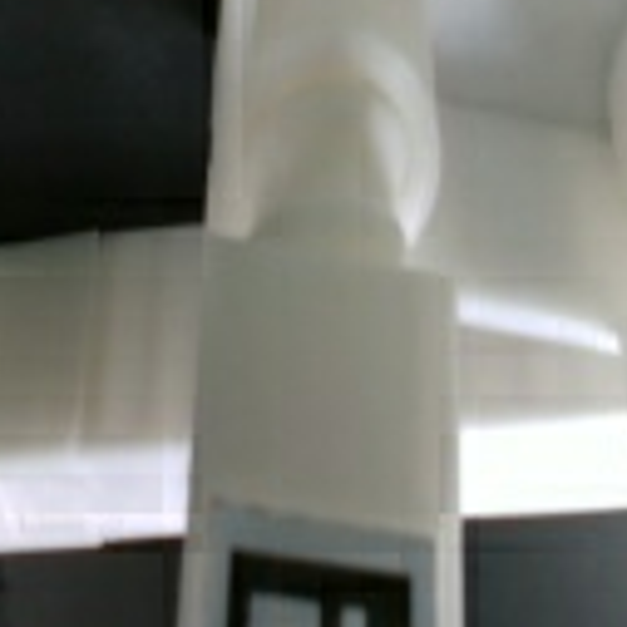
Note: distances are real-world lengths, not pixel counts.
the spot at [318, 101] distance from the spot at [486, 199]: 0.045 m
farther from viewpoint the spot at [27, 224] vs the spot at [501, 555]: the spot at [501, 555]
lens-to-spot at [318, 101] distance: 0.103 m
depth of the spot at [190, 204]: 0.162 m
depth of the spot at [486, 199]: 0.136 m
the spot at [431, 2] observed depth: 0.133 m
the spot at [466, 224] camera depth: 0.134 m
